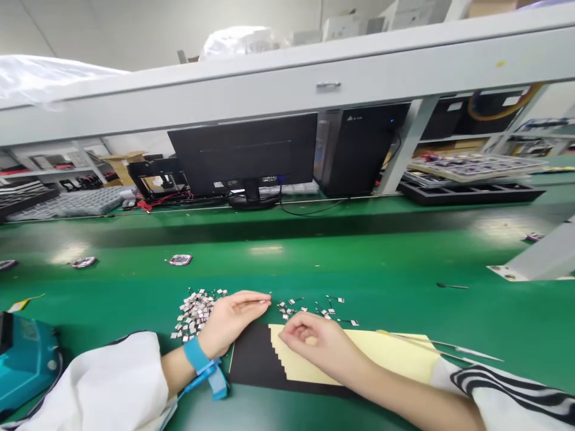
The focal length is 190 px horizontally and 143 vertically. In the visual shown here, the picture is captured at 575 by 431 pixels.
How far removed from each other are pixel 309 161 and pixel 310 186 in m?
0.136

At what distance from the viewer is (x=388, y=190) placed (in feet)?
2.453

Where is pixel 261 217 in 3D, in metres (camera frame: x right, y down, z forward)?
(-0.087, 0.007, 0.610)

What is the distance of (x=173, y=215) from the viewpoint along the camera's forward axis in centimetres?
61.7

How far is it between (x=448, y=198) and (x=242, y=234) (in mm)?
636

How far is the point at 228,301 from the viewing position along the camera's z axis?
0.854 feet

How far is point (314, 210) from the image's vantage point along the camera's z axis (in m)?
0.652

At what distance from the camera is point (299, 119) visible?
571mm

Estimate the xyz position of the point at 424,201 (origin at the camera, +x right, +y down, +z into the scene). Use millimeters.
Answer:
(407, -56, 681)

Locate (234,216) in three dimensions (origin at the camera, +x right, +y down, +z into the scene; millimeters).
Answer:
(-180, 6, 608)

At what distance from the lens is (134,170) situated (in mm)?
597

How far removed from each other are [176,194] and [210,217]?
224mm

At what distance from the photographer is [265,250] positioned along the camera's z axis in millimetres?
461

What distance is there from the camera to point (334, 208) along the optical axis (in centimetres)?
67.0

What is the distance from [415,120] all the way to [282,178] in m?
0.391

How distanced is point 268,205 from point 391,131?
44.4cm

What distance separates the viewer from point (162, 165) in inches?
24.31
